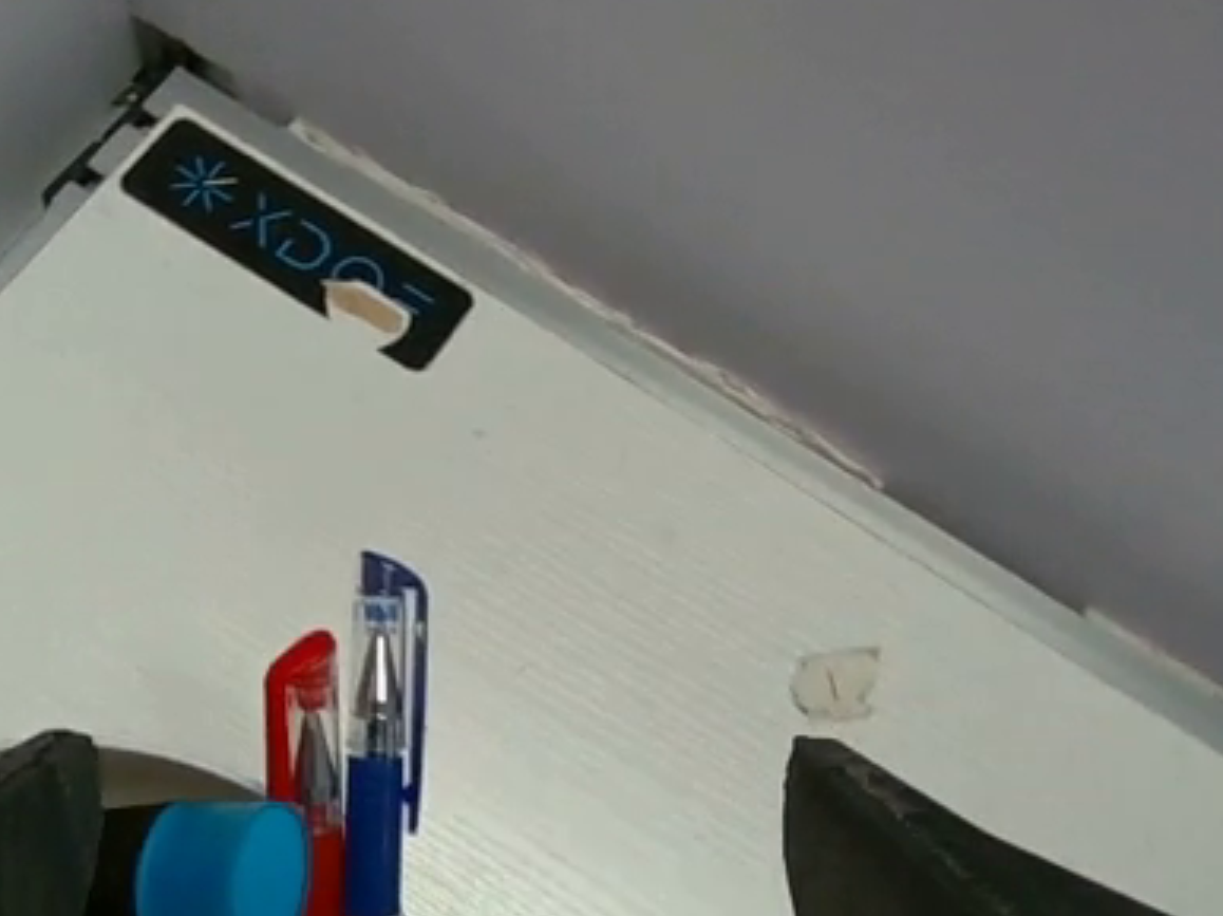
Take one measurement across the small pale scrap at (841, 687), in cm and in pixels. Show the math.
Physical size ≈ 2.6 cm
Opposite edges: (790, 687), (872, 687)
Size in pixels = 872 - 790 = 82 px
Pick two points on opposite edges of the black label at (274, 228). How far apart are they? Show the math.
Physical size ≈ 11.1 cm
Opposite edges: (147, 149), (448, 337)
Size in pixels = sqrt((448 - 147)^2 + (337 - 149)^2) = 355 px
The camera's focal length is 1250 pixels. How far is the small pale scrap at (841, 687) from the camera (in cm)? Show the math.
Depth = focal length * physical size / size in pixels = 1250 * 2.6 / 82 = 39.6 cm
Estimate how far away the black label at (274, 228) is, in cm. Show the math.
Depth = focal length * physical size / size in pixels = 1250 * 11.1 / 355 = 39.1 cm
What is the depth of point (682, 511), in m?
0.38
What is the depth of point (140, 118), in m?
0.41
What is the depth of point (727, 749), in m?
0.35
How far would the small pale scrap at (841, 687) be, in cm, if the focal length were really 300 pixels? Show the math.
Depth = focal length * physical size / size in pixels = 300 * 2.6 / 82 = 9.5 cm
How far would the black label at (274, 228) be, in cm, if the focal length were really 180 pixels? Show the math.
Depth = focal length * physical size / size in pixels = 180 * 11.1 / 355 = 5.6 cm
